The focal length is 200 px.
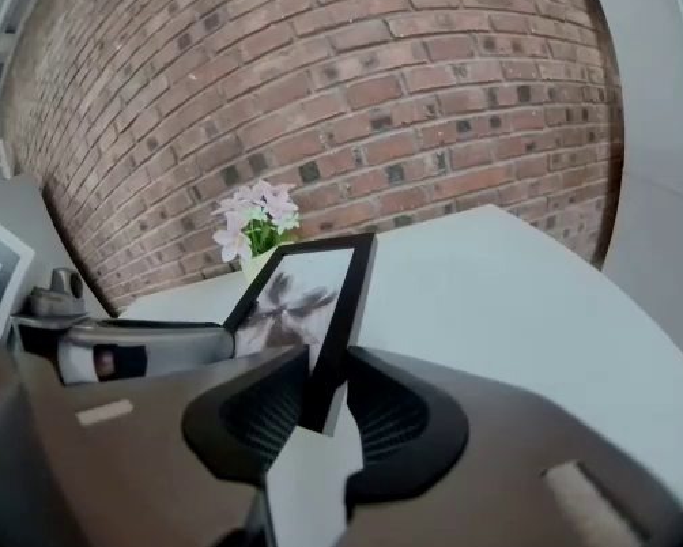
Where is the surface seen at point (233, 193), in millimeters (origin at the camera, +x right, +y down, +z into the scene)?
(-252, -181, 416)

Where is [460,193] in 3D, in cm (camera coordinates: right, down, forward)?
(27.3, -17.3, 41.0)

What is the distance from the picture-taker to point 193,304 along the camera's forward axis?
42.9 cm

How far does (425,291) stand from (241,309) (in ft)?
0.718

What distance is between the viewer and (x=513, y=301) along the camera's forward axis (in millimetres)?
201

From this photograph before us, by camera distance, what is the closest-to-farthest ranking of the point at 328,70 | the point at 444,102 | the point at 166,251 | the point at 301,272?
1. the point at 301,272
2. the point at 328,70
3. the point at 444,102
4. the point at 166,251

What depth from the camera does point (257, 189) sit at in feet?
1.067

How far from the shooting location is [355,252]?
0.155 meters

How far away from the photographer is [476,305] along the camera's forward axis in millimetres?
218

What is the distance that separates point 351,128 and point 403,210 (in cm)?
20.7

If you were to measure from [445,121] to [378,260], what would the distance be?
1.038 ft

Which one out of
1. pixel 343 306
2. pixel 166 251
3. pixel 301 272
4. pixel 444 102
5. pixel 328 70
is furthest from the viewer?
pixel 166 251

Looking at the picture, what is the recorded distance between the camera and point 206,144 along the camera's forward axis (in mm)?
347

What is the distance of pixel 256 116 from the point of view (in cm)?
32.1

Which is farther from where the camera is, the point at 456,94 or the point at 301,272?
the point at 456,94

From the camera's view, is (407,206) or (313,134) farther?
(407,206)

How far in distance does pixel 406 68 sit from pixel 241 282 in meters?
0.572

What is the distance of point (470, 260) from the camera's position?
0.280 meters

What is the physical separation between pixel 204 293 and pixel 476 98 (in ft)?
2.511

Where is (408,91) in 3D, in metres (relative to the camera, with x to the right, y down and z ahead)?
(0.136, -0.342, 0.296)

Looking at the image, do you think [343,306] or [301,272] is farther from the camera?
[301,272]

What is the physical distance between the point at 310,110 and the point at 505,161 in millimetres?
446

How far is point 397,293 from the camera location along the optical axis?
0.913ft
